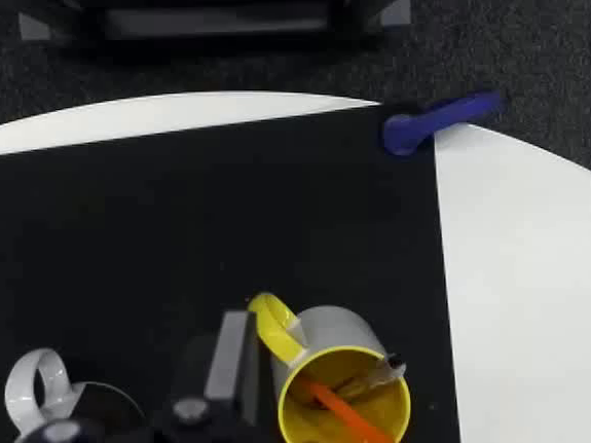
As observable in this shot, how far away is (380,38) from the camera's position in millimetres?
1365

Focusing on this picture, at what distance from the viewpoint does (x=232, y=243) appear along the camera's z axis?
1.675ft

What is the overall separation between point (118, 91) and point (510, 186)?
39.77 inches

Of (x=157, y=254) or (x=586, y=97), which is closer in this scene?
(x=157, y=254)

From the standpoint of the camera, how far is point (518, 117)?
138.9 centimetres

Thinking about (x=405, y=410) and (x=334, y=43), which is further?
(x=334, y=43)

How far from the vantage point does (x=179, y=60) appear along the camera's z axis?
4.532 ft

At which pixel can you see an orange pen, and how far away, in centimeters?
[360, 423], 45.2 centimeters

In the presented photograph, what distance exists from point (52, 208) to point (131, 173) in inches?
2.25

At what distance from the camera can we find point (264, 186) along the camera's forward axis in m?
0.508

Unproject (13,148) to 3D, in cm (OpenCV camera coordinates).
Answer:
(-18.5, -4.8, 50.5)

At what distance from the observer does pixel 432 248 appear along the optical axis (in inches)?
20.62

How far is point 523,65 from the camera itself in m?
1.375

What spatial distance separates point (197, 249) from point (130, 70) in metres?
0.951

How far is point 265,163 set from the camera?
0.506 m

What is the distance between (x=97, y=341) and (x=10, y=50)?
3.350 ft

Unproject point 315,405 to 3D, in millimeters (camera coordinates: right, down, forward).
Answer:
(13, 120, 481)

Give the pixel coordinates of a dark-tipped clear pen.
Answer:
(378,376)

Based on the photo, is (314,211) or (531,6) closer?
(314,211)
